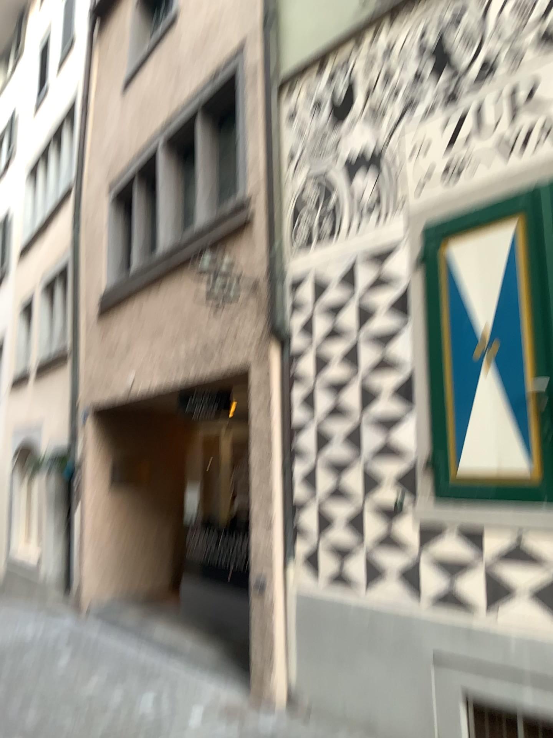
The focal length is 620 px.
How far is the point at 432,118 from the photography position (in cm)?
369

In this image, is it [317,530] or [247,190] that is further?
[247,190]

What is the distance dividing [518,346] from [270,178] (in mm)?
2463

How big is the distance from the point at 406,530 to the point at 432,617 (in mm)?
475

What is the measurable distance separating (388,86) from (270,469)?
106 inches

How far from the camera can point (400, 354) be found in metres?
3.73

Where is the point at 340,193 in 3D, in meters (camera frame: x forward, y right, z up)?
(4.22, 0.43, 1.19)

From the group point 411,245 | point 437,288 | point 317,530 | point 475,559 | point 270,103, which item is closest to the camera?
point 475,559

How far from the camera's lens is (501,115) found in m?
3.36

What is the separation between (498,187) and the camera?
336 centimetres

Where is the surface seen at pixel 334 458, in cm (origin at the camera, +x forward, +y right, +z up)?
(403, 37, -60)

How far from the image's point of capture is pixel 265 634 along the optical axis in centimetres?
436

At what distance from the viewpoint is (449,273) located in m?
3.52

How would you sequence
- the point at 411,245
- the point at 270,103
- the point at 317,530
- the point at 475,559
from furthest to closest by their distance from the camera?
1. the point at 270,103
2. the point at 317,530
3. the point at 411,245
4. the point at 475,559

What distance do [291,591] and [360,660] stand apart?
2.30 ft

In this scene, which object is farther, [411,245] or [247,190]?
[247,190]

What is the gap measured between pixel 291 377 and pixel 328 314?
0.54 meters

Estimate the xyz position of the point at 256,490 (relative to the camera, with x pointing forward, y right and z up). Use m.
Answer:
(4.60, -0.16, -0.92)

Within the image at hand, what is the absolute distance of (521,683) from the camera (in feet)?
9.73

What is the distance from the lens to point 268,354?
15.0 feet

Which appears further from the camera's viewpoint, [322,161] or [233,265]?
[233,265]

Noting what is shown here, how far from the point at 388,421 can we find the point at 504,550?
3.26 feet

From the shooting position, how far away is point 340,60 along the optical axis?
429cm
